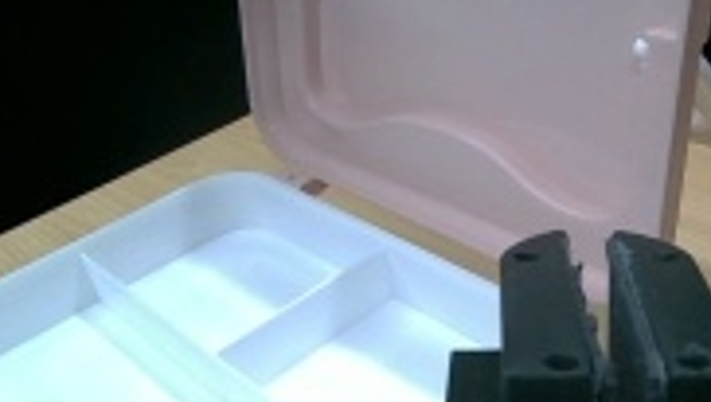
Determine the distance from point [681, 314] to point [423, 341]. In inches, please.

approx. 9.1 inches

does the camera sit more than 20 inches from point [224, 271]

no

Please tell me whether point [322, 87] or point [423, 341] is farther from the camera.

point [322, 87]

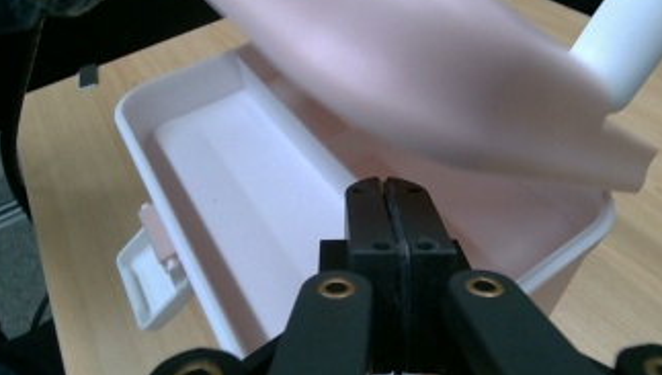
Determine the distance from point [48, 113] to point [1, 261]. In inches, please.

approx. 38.4 inches

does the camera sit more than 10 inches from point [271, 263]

no

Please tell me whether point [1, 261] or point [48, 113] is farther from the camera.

point [1, 261]

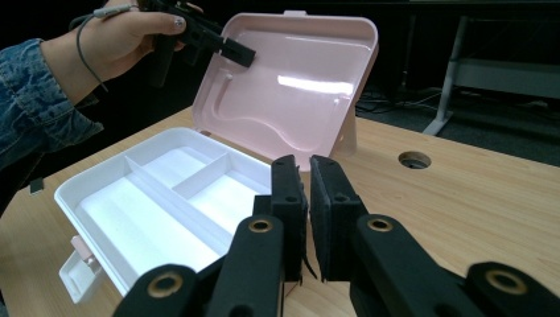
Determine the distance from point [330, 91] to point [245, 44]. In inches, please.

approx. 6.0 inches

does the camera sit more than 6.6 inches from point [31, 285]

yes

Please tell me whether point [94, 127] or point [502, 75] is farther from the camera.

point [502, 75]

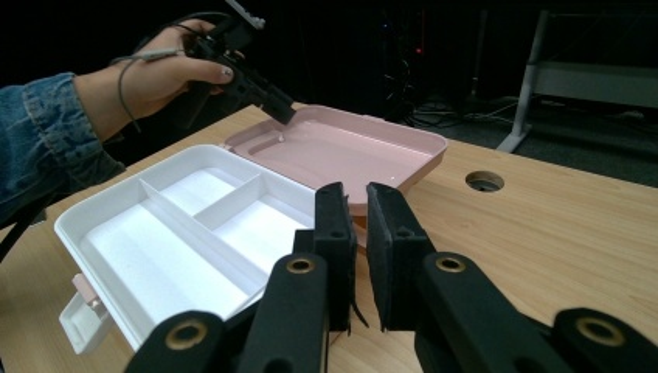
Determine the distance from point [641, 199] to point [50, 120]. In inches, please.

approx. 24.8 inches

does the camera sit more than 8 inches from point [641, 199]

yes

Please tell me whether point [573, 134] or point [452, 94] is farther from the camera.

point [452, 94]

